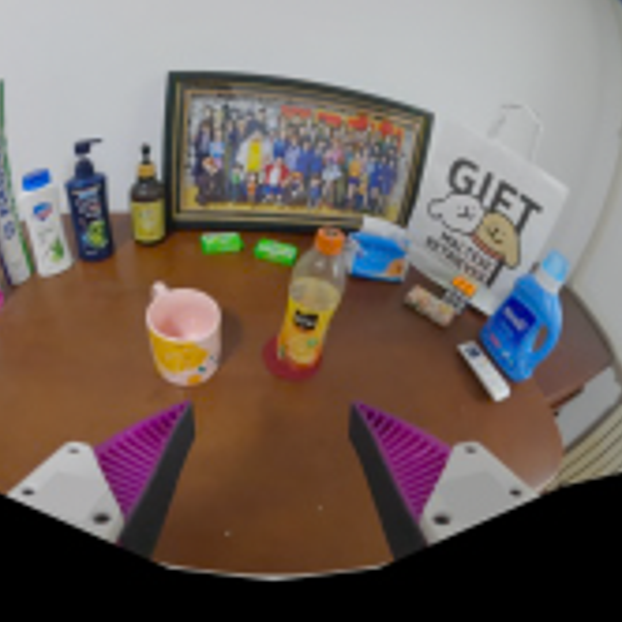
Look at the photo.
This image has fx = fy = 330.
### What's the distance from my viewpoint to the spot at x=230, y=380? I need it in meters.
0.440 meters

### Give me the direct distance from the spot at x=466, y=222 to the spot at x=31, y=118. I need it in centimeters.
104.7 centimeters

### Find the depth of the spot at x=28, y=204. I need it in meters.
0.375 meters

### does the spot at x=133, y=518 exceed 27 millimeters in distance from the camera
yes

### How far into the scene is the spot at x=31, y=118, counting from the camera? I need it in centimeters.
44.5 centimeters

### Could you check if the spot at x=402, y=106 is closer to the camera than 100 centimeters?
yes

